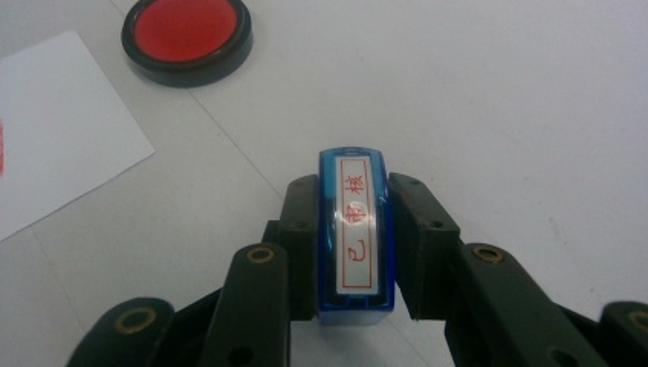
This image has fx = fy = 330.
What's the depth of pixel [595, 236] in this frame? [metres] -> Roughly 0.148 m
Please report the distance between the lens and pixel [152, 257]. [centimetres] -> Roughly 13.9 cm
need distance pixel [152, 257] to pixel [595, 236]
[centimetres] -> Roughly 19.4 cm
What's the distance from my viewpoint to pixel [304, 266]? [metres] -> Roughly 0.076 m
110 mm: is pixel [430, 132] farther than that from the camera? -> Yep
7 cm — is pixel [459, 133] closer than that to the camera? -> Nope
